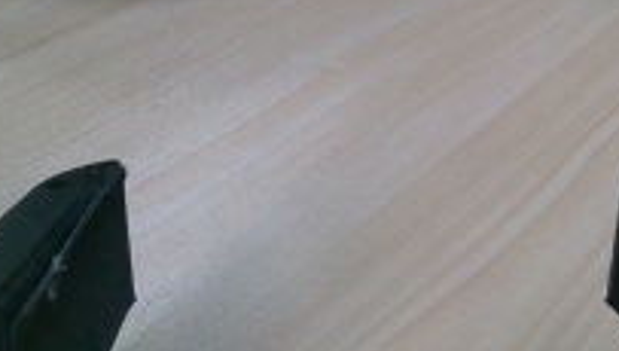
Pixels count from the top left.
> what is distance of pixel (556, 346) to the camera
15.8 cm
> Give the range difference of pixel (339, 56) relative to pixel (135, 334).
4.7 cm
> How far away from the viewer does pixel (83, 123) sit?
15.4 cm
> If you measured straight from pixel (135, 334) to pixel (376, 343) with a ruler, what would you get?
5.2 cm
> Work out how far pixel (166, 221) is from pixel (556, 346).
9.6 cm
